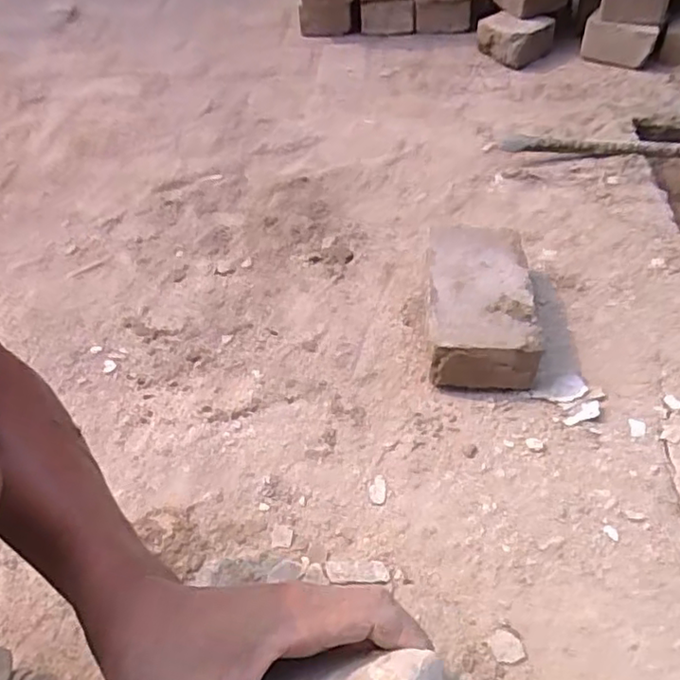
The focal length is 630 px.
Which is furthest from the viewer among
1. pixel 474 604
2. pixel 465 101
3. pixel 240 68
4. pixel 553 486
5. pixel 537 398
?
pixel 240 68

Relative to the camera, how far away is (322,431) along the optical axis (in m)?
0.602

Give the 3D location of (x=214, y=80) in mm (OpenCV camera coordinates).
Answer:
(-232, -476, 1217)

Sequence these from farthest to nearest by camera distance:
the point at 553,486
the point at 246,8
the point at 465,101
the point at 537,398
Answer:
1. the point at 246,8
2. the point at 465,101
3. the point at 537,398
4. the point at 553,486

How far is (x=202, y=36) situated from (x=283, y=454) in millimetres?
1123

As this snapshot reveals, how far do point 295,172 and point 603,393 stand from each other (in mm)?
554

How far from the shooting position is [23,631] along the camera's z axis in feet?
1.610

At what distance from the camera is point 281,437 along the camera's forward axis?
600mm

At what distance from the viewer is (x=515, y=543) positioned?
507mm

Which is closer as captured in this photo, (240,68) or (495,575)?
(495,575)

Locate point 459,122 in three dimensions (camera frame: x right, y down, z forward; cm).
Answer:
(18.9, -34.1, 103.4)

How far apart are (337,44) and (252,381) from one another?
888 mm

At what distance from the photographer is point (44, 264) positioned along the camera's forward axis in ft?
2.732

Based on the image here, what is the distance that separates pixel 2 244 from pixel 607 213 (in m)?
0.802

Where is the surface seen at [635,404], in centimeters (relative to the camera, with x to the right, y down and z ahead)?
(28.1, 6.3, 59.9)

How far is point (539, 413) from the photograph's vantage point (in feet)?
1.966

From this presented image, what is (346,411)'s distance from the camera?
616 mm

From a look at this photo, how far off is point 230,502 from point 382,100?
2.646ft

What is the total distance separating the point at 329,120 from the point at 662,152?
0.524 meters

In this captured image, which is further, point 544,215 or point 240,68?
point 240,68

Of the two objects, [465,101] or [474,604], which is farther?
[465,101]

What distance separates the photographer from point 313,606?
9.52 inches

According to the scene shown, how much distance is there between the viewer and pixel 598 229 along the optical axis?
82.2cm
